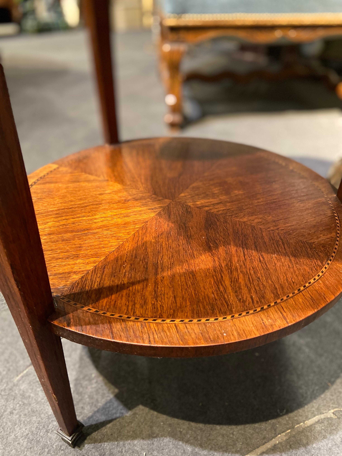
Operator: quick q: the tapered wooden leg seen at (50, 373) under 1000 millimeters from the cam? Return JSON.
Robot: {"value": true}
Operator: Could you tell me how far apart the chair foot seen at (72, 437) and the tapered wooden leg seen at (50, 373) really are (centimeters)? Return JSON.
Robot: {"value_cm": 12.6}
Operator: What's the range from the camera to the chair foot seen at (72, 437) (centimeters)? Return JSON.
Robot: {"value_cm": 72.7}
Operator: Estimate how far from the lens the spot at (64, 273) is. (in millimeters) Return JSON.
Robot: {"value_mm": 668}
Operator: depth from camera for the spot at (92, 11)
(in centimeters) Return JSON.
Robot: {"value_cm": 90.6}
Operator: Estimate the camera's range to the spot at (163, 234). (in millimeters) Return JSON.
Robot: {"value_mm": 725}
